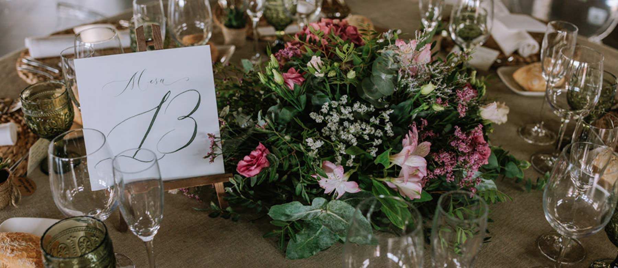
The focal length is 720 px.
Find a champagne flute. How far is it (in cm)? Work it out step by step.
Location: (549, 74)
Edge pixels: (534, 142), (562, 21)
Size in pixels = √((562 - 534)² + (142 - 21)²) = 124 px
Real size ≈ 21.9 cm
Distance = focal length × real size / size in pixels = 720 × 21.9 / 124 = 127.2 cm
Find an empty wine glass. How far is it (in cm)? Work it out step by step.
Location: (572, 94)
Edge pixels: (541, 173), (590, 48)
Size in pixels = √((590 - 541)² + (173 - 48)²) = 134 px
Real size ≈ 21.4 cm
Distance = focal length × real size / size in pixels = 720 × 21.4 / 134 = 115.0 cm
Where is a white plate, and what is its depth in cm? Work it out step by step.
Location: (513, 84)
Edge pixels: (498, 68), (542, 96)
Size in pixels = √((542 - 498)² + (96 - 68)²) = 52 px
Real size ≈ 10.0 cm
Distance = focal length × real size / size in pixels = 720 × 10.0 / 52 = 138.5 cm
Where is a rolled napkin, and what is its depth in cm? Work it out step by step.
Location: (61, 44)
Edge pixels: (26, 46), (130, 37)
Size in pixels = √((130 - 26)² + (46 - 37)²) = 104 px
Real size ≈ 20.1 cm
Distance = focal length × real size / size in pixels = 720 × 20.1 / 104 = 139.2 cm
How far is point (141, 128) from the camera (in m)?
0.994
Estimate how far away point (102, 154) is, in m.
0.926
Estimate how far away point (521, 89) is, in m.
1.374
